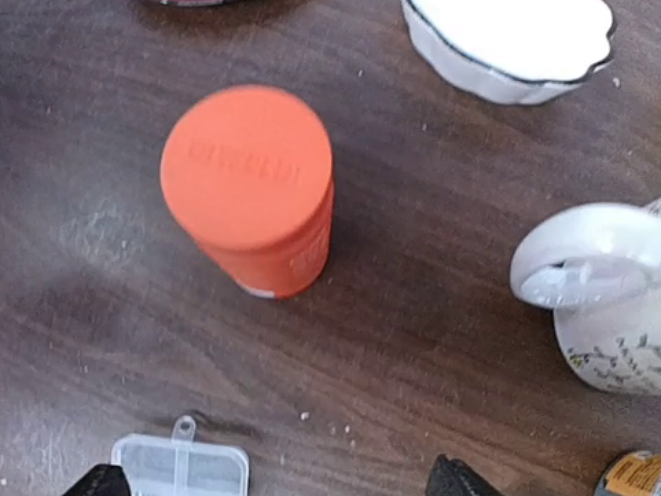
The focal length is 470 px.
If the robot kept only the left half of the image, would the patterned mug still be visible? no
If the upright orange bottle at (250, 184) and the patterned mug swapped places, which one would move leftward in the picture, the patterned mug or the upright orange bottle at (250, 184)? the patterned mug
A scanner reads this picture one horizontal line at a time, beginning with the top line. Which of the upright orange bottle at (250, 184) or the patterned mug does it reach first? the upright orange bottle
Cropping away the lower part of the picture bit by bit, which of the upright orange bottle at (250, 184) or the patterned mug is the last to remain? the upright orange bottle
